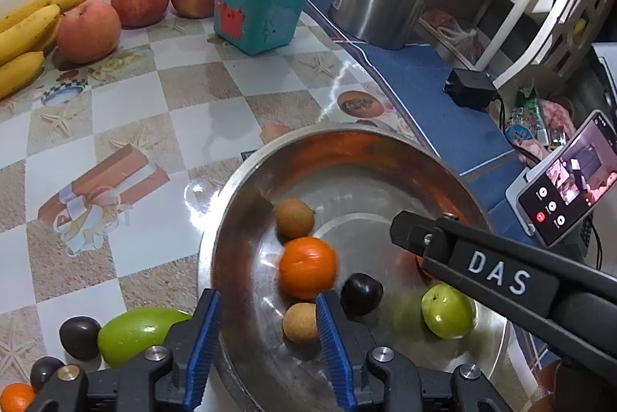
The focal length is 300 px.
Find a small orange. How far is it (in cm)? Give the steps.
Pixel: (308, 262)
Opposite edges: (307, 236), (307, 300)
Span in the image = 300 - 236 = 64 px
True span ≈ 3.7 cm
Depth = focal length × true span / span in the image = 300 × 3.7 / 64 = 17.3 cm
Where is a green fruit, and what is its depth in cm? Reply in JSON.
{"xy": [139, 329], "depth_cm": 13.5}
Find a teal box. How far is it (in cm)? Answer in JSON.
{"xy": [256, 22], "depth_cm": 24.4}
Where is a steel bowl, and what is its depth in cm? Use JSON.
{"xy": [357, 174], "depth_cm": 22.9}
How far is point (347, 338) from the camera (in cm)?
8.5
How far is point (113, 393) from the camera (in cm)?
6.3
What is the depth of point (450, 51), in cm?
40.6
